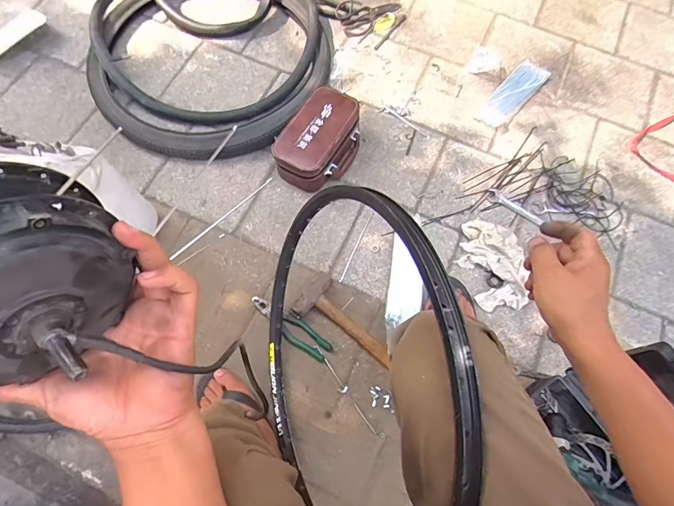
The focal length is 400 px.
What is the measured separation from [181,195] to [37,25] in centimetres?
65.1

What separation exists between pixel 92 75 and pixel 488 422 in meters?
1.166

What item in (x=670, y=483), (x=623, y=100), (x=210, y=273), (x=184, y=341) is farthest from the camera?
(x=623, y=100)

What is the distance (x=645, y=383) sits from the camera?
0.385 m

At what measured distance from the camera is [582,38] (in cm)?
108.0

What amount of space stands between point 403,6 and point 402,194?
589mm

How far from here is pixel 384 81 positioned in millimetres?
1107

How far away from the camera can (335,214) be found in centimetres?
98.1

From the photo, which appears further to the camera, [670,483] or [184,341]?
[670,483]

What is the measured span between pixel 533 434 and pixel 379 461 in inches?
19.33

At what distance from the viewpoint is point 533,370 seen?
2.872 ft

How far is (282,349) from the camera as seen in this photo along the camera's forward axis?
2.850 feet

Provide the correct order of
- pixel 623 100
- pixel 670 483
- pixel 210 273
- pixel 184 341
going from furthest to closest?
pixel 623 100 → pixel 210 273 → pixel 670 483 → pixel 184 341

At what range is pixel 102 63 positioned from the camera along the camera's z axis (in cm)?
102.6

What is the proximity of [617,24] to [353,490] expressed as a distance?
1311 millimetres

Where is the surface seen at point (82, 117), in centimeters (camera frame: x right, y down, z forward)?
(-64.0, -34.0, 101.7)

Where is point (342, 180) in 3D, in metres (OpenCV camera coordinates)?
(0.013, -0.179, 0.999)

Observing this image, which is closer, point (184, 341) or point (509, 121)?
point (184, 341)

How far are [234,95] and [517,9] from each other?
0.844 m

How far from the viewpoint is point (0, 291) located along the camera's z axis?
0.231m

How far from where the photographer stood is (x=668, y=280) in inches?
36.47

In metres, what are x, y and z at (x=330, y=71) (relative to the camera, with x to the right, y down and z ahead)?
(-0.016, -0.474, 1.060)

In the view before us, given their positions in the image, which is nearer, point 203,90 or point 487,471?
point 487,471
